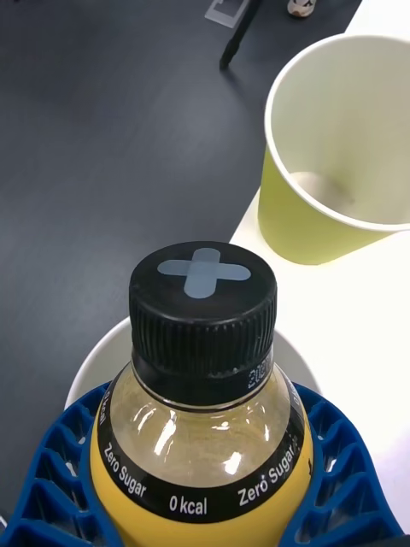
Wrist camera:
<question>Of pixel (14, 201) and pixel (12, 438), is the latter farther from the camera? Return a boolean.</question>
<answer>false</answer>
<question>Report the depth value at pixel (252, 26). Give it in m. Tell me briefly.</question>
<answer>1.52 m.</answer>
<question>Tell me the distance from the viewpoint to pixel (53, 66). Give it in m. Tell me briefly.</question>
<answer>Estimated at 1.49 m.</answer>
